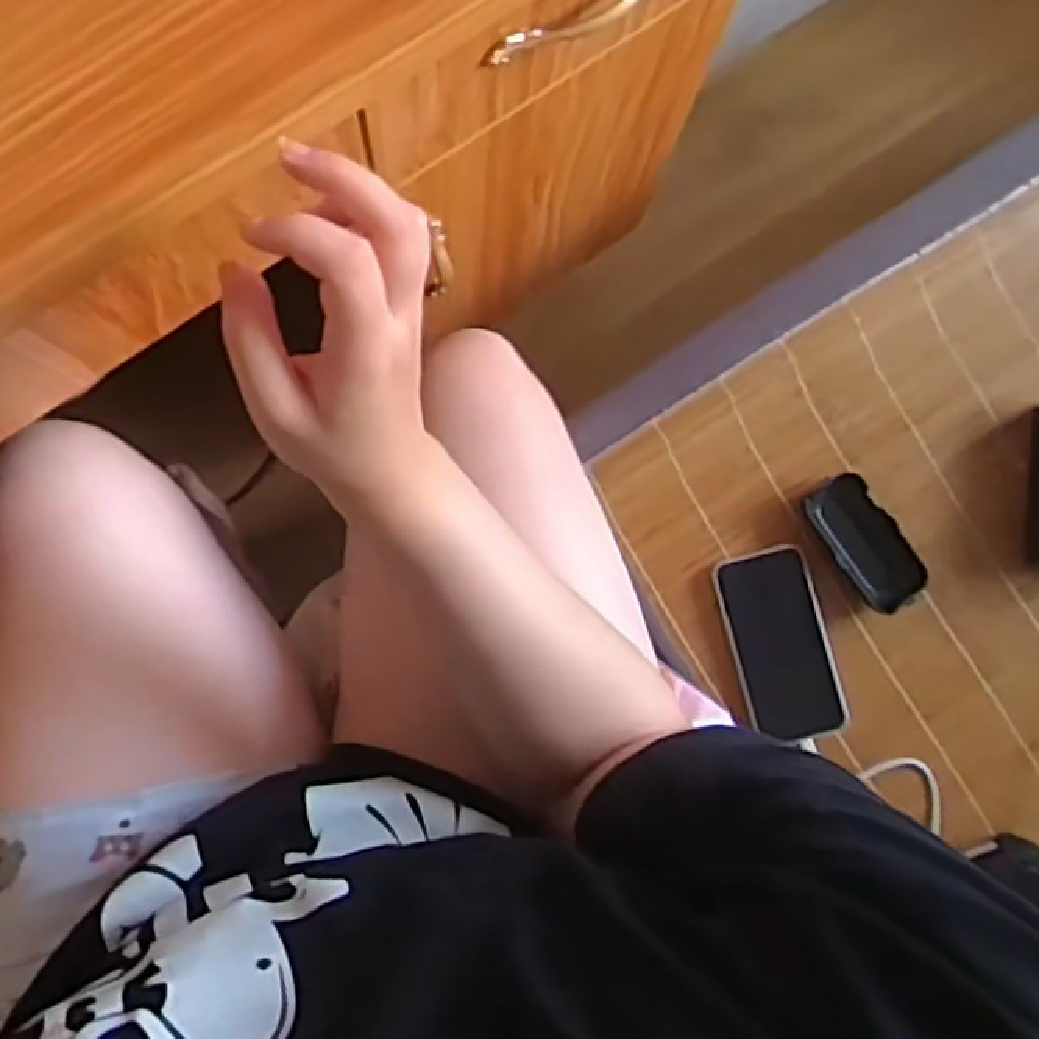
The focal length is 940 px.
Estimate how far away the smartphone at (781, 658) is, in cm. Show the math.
Opposite edges: (752, 554), (804, 744)
Physical size parallel to the image plane ≈ 16.0 cm
Size in the image = sqrt((804 - 752)^2 + (744 - 554)^2) = 197 px
Distance = focal length * physical size / size in the image = 940 * 16.0 / 197 = 76.3 cm
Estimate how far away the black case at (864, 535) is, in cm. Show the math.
Opposite edges: (825, 481), (907, 604)
Physical size parallel to the image plane ≈ 12.1 cm
Size in the image = sqrt((907 - 825)^2 + (604 - 481)^2) = 148 px
Distance = focal length * physical size / size in the image = 940 * 12.1 / 148 = 76.9 cm
